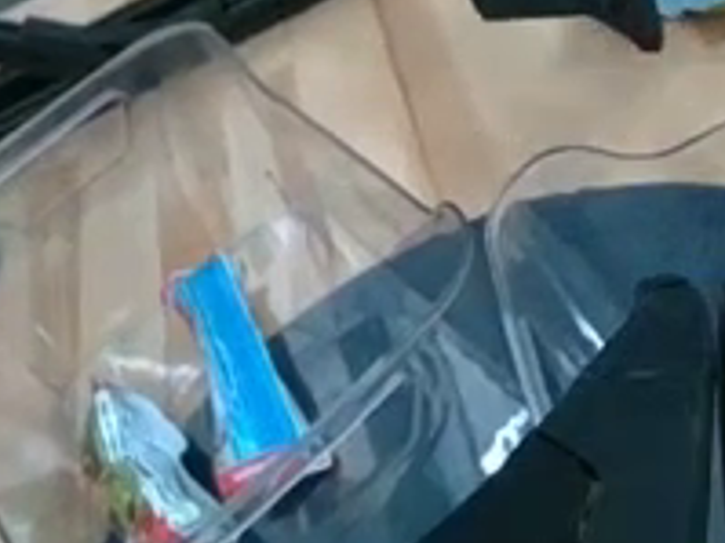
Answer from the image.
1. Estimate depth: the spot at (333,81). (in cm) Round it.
65 cm
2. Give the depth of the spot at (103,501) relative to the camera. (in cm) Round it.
50 cm
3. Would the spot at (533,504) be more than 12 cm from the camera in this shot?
nope
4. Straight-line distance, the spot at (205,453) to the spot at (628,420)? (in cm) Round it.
44 cm
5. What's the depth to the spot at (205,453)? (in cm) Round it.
50 cm
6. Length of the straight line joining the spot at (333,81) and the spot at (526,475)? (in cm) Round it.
59 cm
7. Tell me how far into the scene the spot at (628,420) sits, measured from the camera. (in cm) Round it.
8 cm
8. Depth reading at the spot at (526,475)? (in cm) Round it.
7 cm
